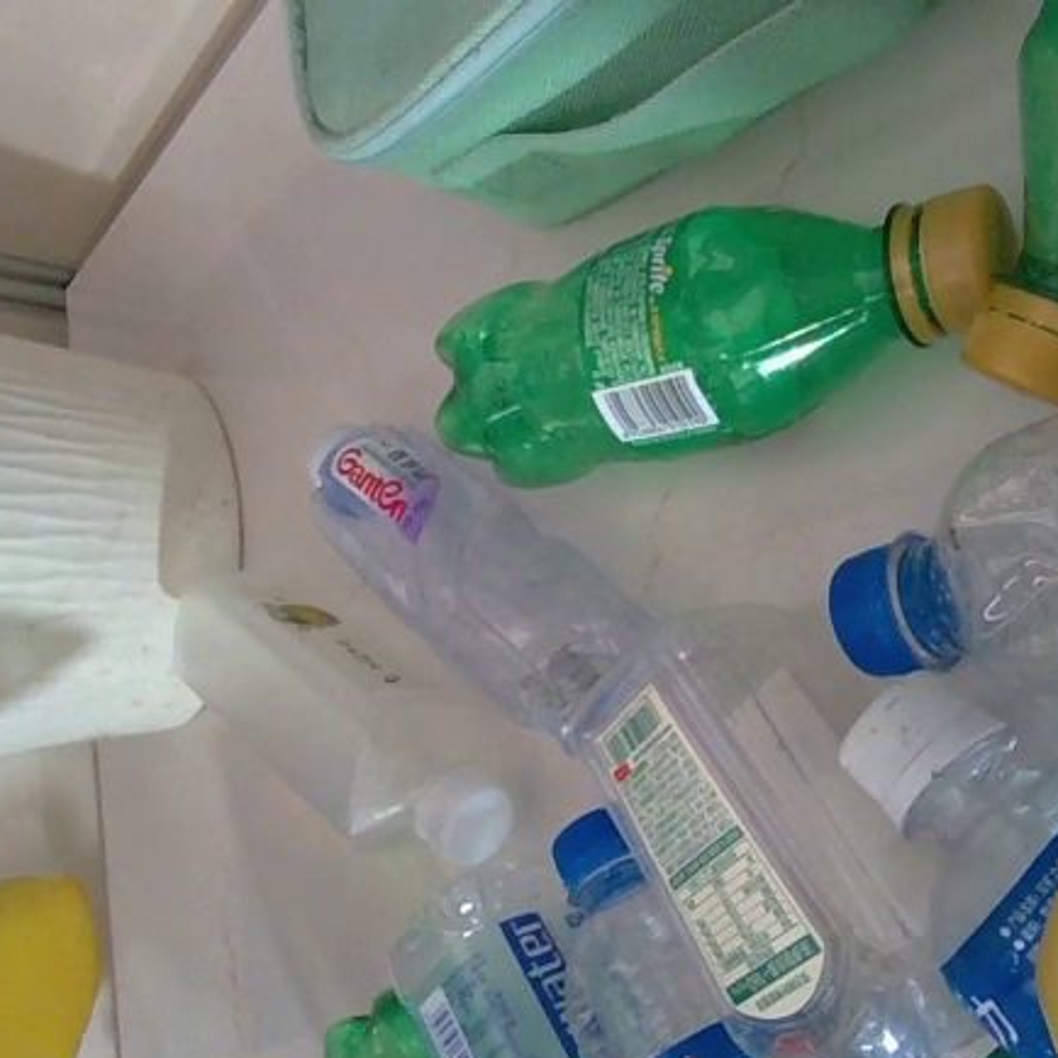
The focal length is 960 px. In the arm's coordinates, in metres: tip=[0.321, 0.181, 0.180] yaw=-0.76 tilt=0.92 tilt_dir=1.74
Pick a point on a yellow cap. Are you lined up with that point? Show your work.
Yellow cap: at (966, 264)
Where the gripper would land if lowered vertically: (1036, 782)
Gap right in the picture ≈ -0.016 m
Gap up in the picture ≈ 0.104 m
Picture right, in the arm's axes = (cos(yaw), sin(yaw)) = (cos(-0.76), sin(-0.76)) = (0.725, -0.689)
Picture up, in the arm's axes = (-sin(yaw), cos(yaw)) = (0.689, 0.725)
Move = gap right · picture right + gap up · picture up = -0.016 · (0.725, -0.689) + 0.104 · (0.689, 0.725) = (0.060, 0.086) m
Goal = tip + move = (0.321, 0.181) + (0.060, 0.086) = (0.381, 0.267) m
Distance to move = √(0.060² + 0.086²) = 0.105 m
Lined up (within 0.02 m)? 0.105 ≥ 0.02, so no
